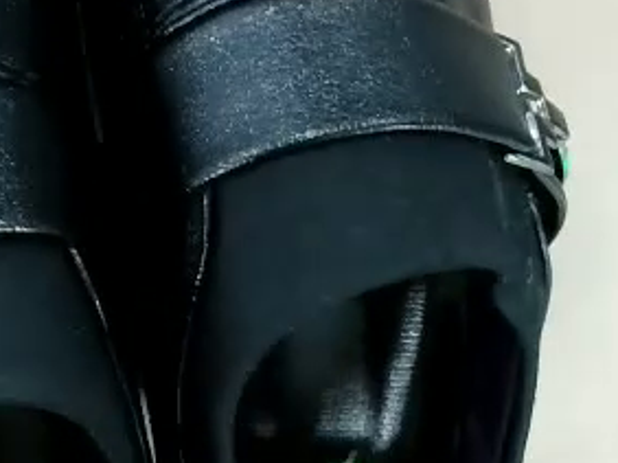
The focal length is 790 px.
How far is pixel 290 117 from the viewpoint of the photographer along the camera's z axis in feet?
0.334

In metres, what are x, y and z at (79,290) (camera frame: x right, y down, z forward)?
(-0.029, 0.007, 0.097)

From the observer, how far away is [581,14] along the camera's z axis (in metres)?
0.213

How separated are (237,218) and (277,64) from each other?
2.1cm

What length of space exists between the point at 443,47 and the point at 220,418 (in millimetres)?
60

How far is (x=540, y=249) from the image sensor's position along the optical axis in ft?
0.386

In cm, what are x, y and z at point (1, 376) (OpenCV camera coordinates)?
(-3.6, 1.7, 8.6)

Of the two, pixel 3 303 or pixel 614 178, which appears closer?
pixel 3 303

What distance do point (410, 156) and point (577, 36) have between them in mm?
135

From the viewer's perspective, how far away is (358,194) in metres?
0.102

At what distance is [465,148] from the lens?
0.108m

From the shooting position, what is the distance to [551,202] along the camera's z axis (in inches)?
4.81

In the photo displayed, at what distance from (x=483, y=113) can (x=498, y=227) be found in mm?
16

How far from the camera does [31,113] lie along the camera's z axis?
0.098 m

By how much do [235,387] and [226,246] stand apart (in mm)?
18

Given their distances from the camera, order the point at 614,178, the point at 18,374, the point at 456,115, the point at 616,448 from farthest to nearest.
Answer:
the point at 616,448
the point at 614,178
the point at 456,115
the point at 18,374

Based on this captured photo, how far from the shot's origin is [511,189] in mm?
114

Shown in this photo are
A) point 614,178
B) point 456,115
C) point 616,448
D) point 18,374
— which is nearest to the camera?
point 18,374

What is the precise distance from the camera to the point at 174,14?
4.24 inches

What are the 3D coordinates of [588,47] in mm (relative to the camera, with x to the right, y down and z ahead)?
(81, -53, 217)

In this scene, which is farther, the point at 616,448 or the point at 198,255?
the point at 616,448

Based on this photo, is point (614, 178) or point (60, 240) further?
point (614, 178)
